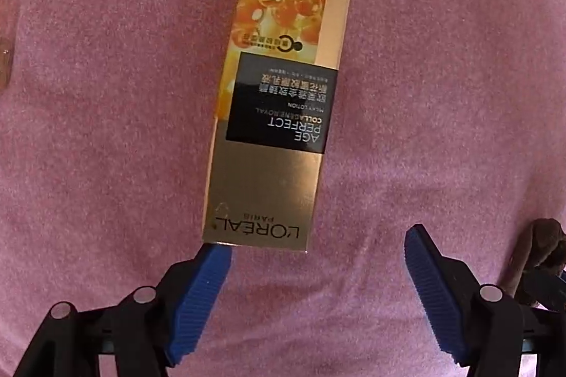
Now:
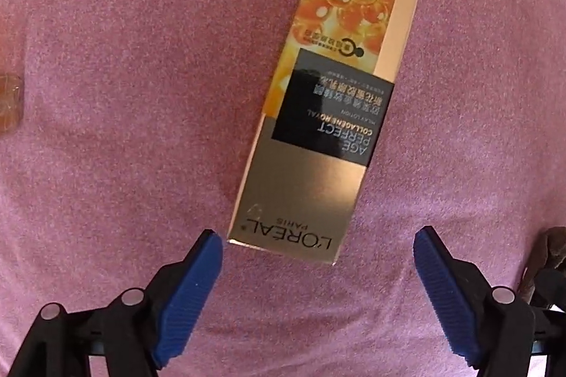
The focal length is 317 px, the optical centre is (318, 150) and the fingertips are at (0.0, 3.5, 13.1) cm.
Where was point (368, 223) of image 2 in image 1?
[328, 185]
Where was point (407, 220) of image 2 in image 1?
[370, 185]
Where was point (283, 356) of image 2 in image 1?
[242, 327]
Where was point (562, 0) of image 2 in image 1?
out of view
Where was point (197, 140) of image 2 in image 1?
[163, 96]
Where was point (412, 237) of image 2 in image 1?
[377, 205]
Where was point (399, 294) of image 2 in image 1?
[365, 265]
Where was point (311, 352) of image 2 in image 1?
[272, 325]
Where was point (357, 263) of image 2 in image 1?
[317, 227]
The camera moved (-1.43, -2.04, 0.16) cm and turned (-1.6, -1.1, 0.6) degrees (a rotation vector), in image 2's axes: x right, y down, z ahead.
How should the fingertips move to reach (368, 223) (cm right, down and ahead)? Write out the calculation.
Same point in image 1: (328, 185)
Lens distortion: small
Corrected for the turn = (328, 185) rotated by (1.6, 1.1, -0.6) degrees = (334, 176)
Disparity in y = 176 - 223 = -47 px
Pixels from centre = 176 - 150 = 26 px
Depth = (focal length * move down - pixels from centre * move ahead) / disparity = (317 * (-2.04) - 26 * 0.16) / (-47) = (-646.68 - 4.16) / (-47) = -650.84 / (-47) = 13.8 cm
Right of the camera = (x - centre x) * depth / focal length = (368 - 318) * 13.8 / 317 = 2.2 cm
Down from the camera = (y - centre y) * depth / focal length = (223 - 150) * 13.8 / 317 = 3.2 cm
Offset = (right, down, depth) - fingertips = (2.2, 3.2, 13.8) - (0.0, 3.5, 13.1) = (2.2, -0.3, 0.7) cm
Would the fingertips close on that exact spot? maybe
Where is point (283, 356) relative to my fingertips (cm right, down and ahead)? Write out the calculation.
Same point in image 1: (242, 327)
Lens distortion: too large to triangulate
Depth by eye ~ 13.0 cm
Right of the camera ~ -1.7 cm
Down from the camera ~ 10.1 cm
Offset = (right, down, depth) - fingertips = (-1.7, 10.1, 13.0) - (0.0, 3.5, 13.1) = (-1.7, 6.6, -0.1) cm
Would the fingertips close on that exact spot? no
